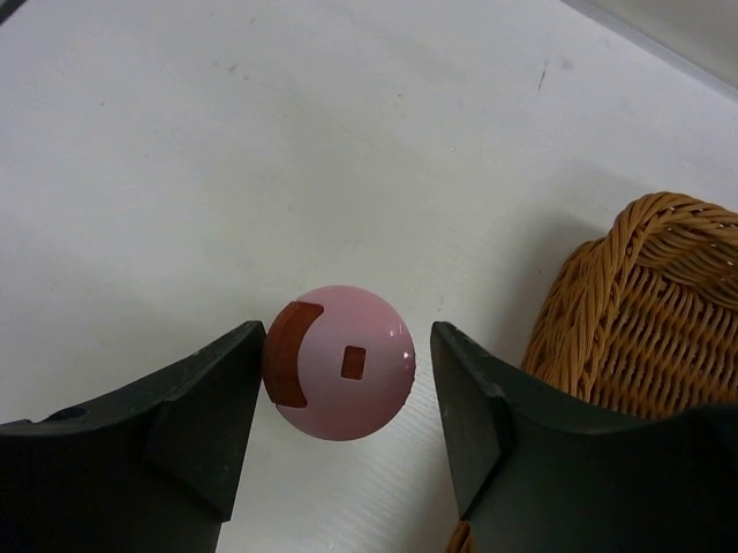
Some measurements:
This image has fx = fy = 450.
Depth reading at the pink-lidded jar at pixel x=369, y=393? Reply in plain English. By my estimate, the pink-lidded jar at pixel x=369, y=393 is 13.4 cm from the camera.
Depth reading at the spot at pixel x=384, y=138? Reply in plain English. By my estimate, the spot at pixel x=384, y=138 is 27.2 cm from the camera.
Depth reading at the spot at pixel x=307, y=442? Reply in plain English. By my estimate, the spot at pixel x=307, y=442 is 22.9 cm from the camera.
